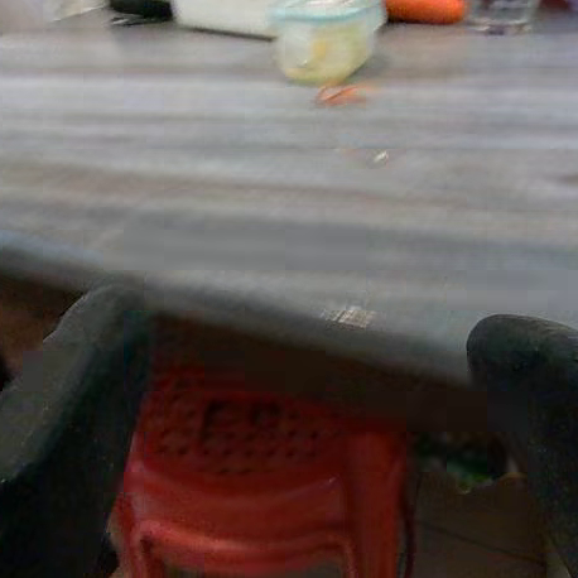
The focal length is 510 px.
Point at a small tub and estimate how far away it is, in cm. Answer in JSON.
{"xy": [326, 30], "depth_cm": 34.1}
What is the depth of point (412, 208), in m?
0.225
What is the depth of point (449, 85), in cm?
35.2
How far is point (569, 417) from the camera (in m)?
0.073
